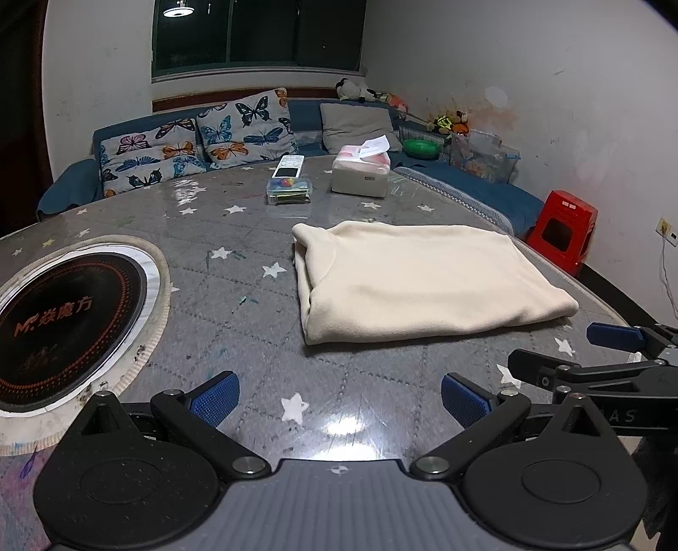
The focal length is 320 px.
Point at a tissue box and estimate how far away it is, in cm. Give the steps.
Pixel: (354, 175)
Endpoints: (332, 167), (388, 174)
Apparent size = sqrt((388 - 332)^2 + (174 - 167)^2) = 56 px
Actual size ≈ 8.6 cm
Depth = focal length * actual size / apparent size = 320 * 8.6 / 56 = 49.1 cm
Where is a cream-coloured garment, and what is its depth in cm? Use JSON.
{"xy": [370, 282], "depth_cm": 25.5}
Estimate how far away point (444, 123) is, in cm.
203.9
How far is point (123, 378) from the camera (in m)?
0.182
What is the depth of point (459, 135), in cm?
182.7
